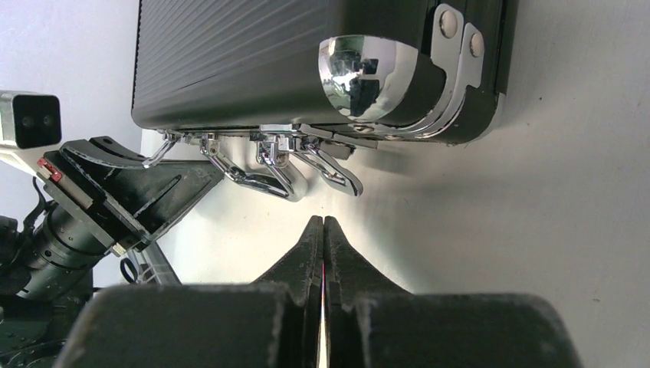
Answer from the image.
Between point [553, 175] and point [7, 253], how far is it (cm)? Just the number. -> 37.0
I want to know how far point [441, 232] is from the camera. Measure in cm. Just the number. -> 12.4
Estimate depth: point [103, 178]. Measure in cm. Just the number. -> 26.7
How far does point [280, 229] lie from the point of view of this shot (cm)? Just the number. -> 21.6
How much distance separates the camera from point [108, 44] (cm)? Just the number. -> 59.0
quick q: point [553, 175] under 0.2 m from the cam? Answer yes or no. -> yes
